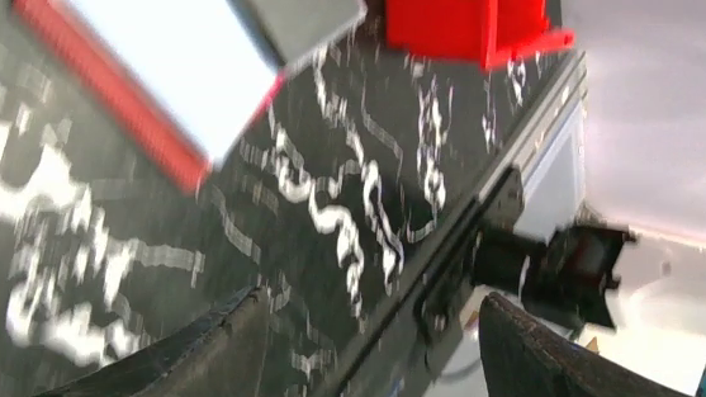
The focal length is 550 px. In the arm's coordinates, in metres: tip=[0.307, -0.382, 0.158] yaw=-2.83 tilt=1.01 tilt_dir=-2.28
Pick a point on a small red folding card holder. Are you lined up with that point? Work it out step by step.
Small red folding card holder: at (39, 5)
Going straight down, the gripper lands at: (92, 190)
Error right in the picture ~ -0.005 m
Error up in the picture ~ 0.072 m
Picture right, in the arm's axes = (cos(yaw), sin(yaw)) = (cos(-2.83), sin(-2.83)) = (-0.952, -0.307)
Picture up, in the arm's axes = (-sin(yaw), cos(yaw)) = (0.307, -0.952)
Move = error right * picture right + error up * picture up = -0.005 * (-0.952, -0.307) + 0.072 * (0.307, -0.952) = (0.027, -0.067) m
Target = tip + move = (0.307, -0.382) + (0.027, -0.067) = (0.334, -0.449) m
Length of the move = sqrt(0.027**2 + (-0.067)**2) = 0.072 m
Lined up (within 0.02 m)? 0.072 >= 0.02, so no
